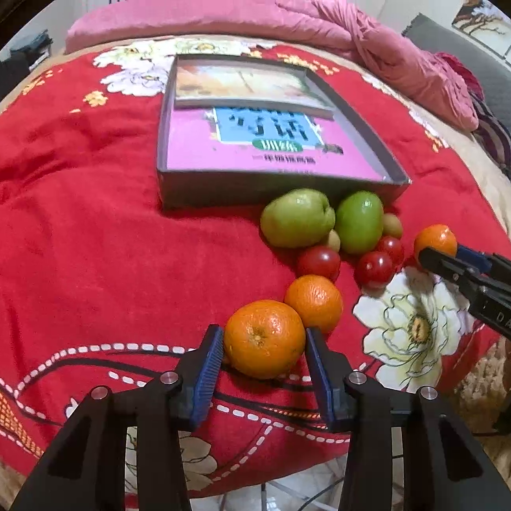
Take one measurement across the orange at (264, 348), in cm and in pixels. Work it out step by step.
True span ≈ 3.9 cm
Opposite edges: (264, 300), (264, 379)
Span in pixels = 379 − 300 = 79 px
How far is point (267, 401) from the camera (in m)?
0.127
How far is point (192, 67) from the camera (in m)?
0.255
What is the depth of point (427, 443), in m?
0.043
